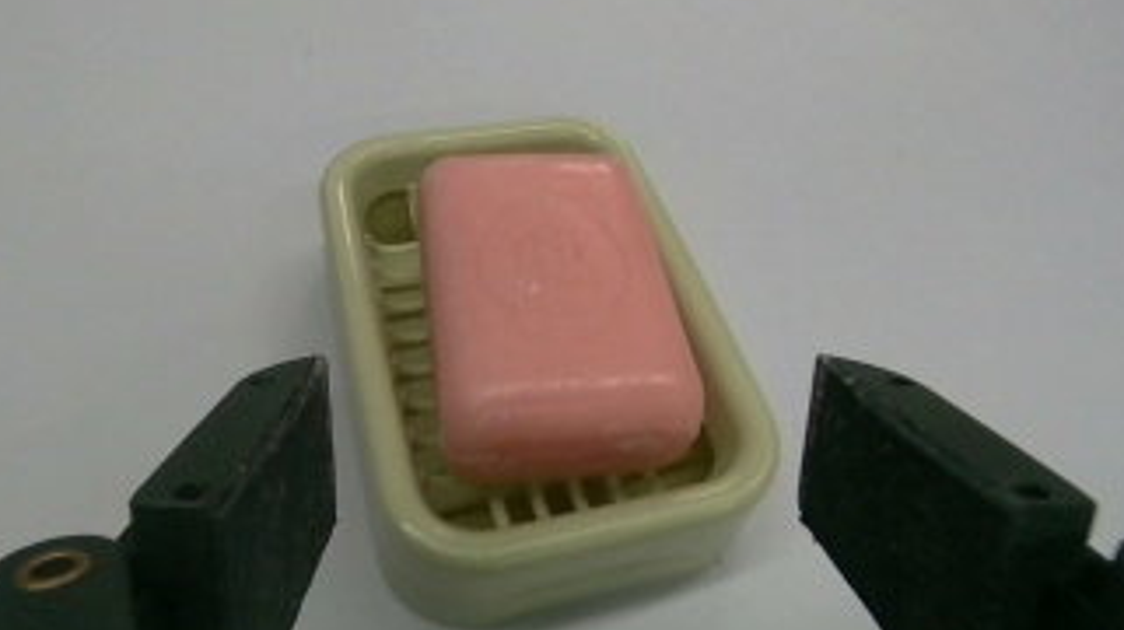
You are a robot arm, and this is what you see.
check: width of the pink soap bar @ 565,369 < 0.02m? no
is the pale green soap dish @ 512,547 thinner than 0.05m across no
